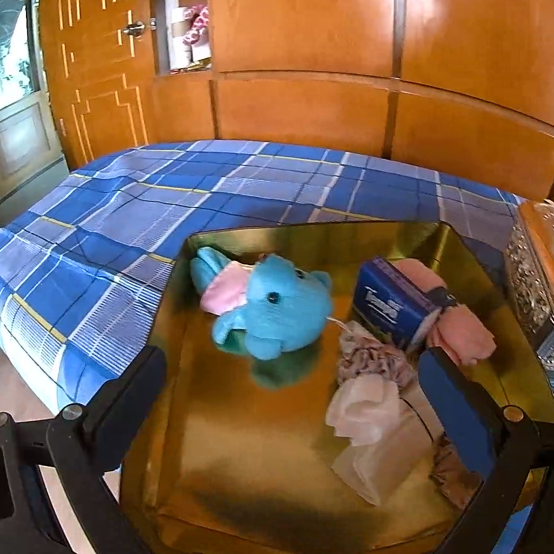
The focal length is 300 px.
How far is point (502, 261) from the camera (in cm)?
31.9
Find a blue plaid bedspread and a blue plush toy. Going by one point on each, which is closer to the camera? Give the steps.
Blue plaid bedspread: pixel (66, 287), depth ~ 29.7 cm
Blue plush toy: pixel (282, 304), depth ~ 21.1 cm
Comparison: 21.1 < 29.7
Closer to the camera: blue plush toy
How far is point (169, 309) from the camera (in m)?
0.232
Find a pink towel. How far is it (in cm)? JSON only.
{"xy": [459, 333], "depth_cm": 20.5}
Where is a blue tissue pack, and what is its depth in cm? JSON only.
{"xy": [391, 306], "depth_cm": 22.3}
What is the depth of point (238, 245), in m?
0.298
